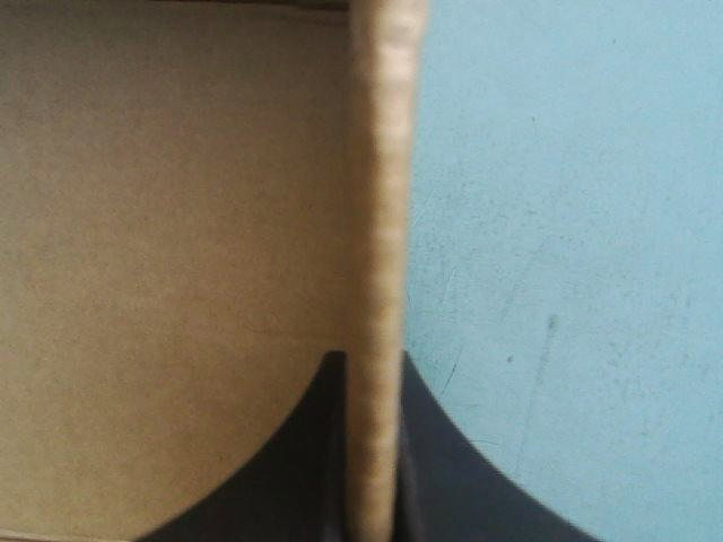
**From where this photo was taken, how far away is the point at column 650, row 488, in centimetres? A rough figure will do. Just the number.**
35

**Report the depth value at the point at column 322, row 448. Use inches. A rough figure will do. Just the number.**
3

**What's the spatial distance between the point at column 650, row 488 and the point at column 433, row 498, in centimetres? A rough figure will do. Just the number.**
35

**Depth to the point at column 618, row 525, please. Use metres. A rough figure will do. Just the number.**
0.34

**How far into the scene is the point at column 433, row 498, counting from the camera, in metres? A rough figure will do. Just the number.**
0.07

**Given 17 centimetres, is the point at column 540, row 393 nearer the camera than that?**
no

